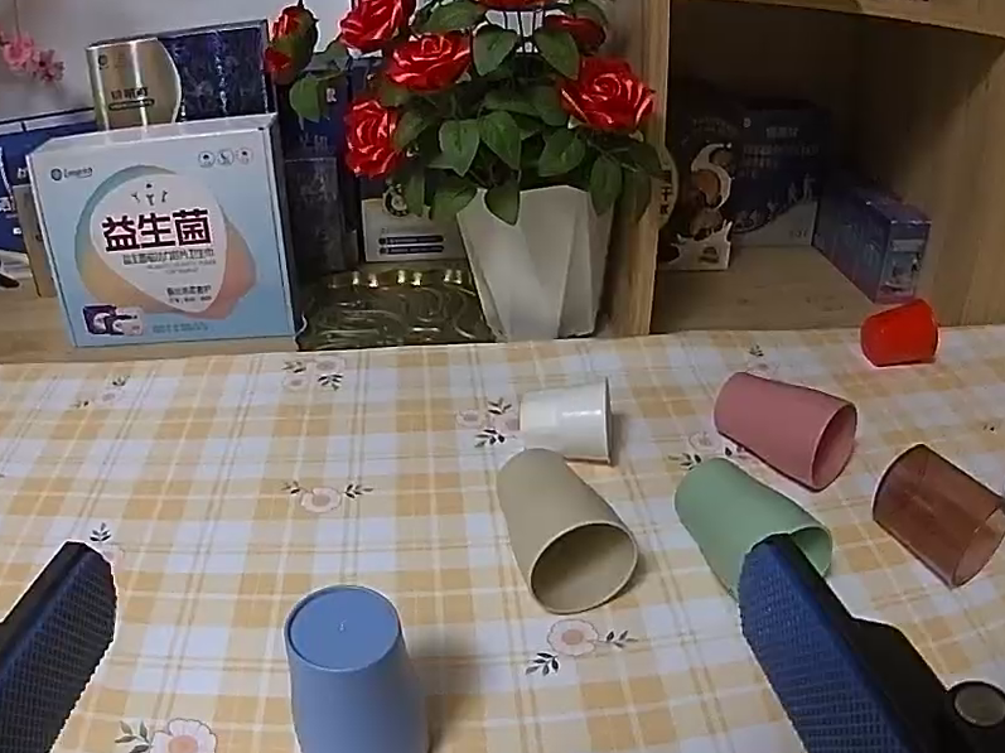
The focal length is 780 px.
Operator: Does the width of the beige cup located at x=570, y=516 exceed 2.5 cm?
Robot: yes
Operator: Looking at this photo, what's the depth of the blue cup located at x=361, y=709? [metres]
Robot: Depth: 0.321 m.
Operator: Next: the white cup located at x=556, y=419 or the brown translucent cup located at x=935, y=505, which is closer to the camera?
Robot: It looks like the brown translucent cup is nearer.
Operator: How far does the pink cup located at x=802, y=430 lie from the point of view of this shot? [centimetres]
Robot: About 52.0 cm from the camera.
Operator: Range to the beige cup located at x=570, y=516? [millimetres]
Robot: Close to 439 mm.
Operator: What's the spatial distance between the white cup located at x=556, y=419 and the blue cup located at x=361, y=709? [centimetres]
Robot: About 29.8 cm, straight-line.
